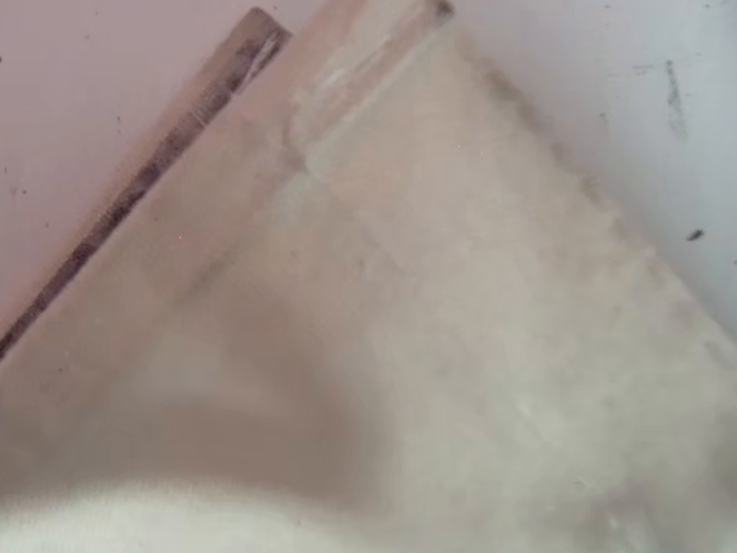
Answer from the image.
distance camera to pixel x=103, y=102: 14.9cm
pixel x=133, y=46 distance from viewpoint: 14.9cm
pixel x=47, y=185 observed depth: 14.7cm
